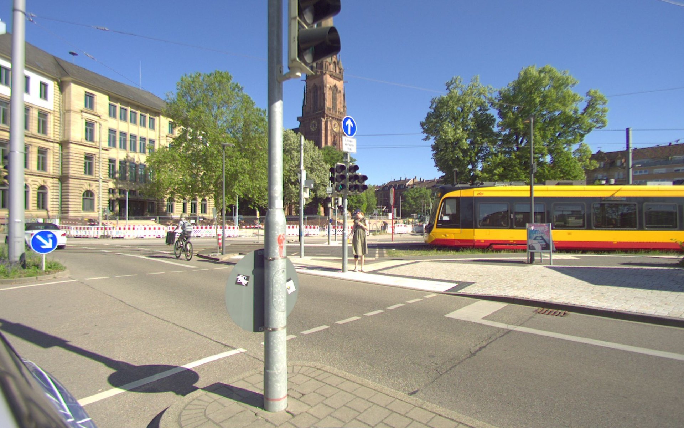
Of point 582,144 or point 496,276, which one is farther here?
point 582,144

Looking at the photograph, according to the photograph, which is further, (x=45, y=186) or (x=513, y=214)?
(x=45, y=186)

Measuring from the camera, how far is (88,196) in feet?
161

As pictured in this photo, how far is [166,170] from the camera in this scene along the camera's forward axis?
1749 inches

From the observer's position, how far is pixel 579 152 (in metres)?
46.7

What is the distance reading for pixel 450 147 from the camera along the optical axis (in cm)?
4434

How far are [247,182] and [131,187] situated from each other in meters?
22.6

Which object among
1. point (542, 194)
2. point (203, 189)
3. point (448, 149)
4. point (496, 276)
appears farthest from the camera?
point (203, 189)

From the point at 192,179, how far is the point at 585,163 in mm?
50087

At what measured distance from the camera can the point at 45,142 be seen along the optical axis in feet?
146

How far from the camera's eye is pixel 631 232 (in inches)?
661

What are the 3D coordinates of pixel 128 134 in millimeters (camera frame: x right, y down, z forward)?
(-32241, -11771, 55048)

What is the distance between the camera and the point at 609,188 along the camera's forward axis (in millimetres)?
17032

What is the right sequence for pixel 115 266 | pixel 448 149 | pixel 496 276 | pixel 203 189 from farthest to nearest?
pixel 203 189 → pixel 448 149 → pixel 115 266 → pixel 496 276

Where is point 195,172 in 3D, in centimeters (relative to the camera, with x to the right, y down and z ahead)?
(-1763, -490, 4447)

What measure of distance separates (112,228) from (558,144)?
51.3m

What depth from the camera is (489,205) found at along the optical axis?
19.9 meters

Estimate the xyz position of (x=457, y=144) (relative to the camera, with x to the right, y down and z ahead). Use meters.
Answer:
(18.30, -10.01, 53.61)

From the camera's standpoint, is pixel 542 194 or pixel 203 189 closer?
pixel 542 194

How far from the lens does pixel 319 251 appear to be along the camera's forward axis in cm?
1863

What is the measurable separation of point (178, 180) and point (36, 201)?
1763 cm

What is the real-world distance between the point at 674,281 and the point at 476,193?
384 inches

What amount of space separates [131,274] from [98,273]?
1019mm
